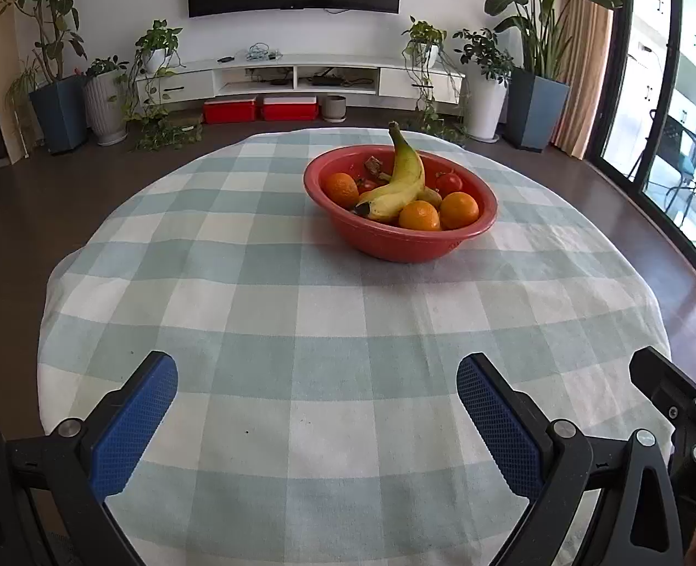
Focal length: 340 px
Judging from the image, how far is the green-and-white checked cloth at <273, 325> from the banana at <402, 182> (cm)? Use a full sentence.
The estimated distance from the banana at <402, 182> to the green-and-white checked cloth at <273, 325> is 18.4 centimetres.
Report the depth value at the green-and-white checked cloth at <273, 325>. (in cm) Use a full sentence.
The camera sees the green-and-white checked cloth at <273, 325> at a depth of 25.6 centimetres.
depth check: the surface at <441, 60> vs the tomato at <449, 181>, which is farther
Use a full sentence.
Looking at the surface at <441, 60> and the tomato at <449, 181>, the one further back is the surface at <441, 60>.
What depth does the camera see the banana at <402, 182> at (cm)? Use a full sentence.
By my estimate, the banana at <402, 182> is 32.1 centimetres from the camera.
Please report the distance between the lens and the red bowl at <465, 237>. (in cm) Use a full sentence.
The red bowl at <465, 237> appears at a camera distance of 26.2 centimetres.
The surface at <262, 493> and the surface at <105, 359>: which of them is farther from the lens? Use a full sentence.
Out of the surface at <262, 493> and the surface at <105, 359>, the one further from the camera is the surface at <105, 359>.
